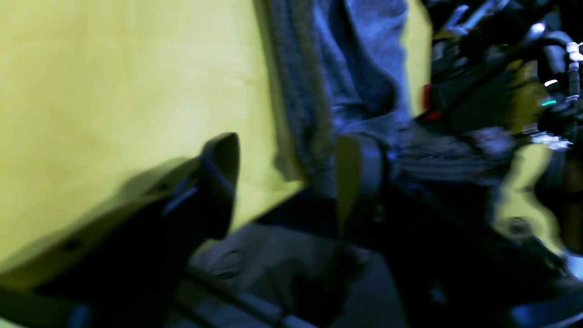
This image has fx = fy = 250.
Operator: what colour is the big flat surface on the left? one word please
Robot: yellow
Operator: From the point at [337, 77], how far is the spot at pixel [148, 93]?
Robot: Approx. 123 millimetres.
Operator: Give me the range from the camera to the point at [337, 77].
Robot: Approx. 178 millimetres.
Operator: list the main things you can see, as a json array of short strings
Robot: ["pale yellow surface", "dark greyish-blue fabric", "dark gripper fingers", "dark clutter with cables"]
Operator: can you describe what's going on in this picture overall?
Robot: it's a close-up, tilted view of a pale yellow surface with a bunched-up piece of dark greyish-blue fabric on it. two blurry dark gripper fingers reach in from the bottom, near the end of the fabric. the right side is darker and cluttered, with what look like cables and some small lights.
